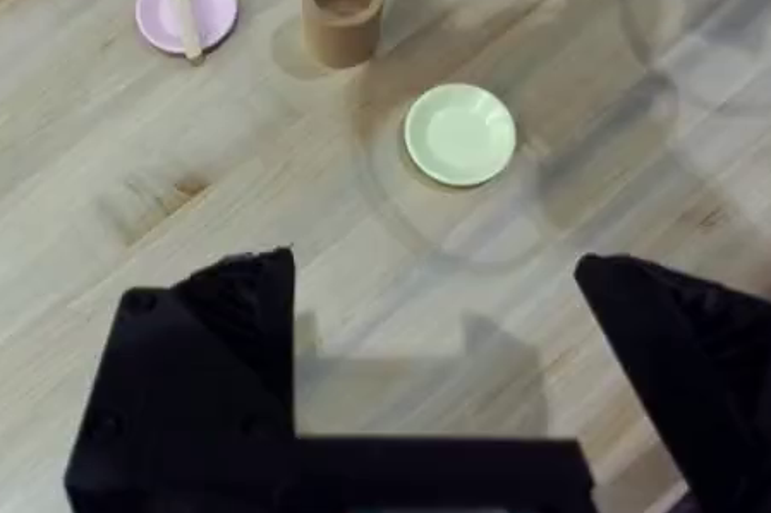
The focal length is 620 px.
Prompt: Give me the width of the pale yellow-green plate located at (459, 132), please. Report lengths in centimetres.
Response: 8.2

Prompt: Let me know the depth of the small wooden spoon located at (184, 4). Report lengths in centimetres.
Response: 48.9

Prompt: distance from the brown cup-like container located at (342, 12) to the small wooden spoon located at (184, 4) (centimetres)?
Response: 12.5

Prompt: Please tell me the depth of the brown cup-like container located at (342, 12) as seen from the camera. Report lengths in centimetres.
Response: 46.6

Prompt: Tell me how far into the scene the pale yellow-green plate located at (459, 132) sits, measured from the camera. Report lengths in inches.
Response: 18.1

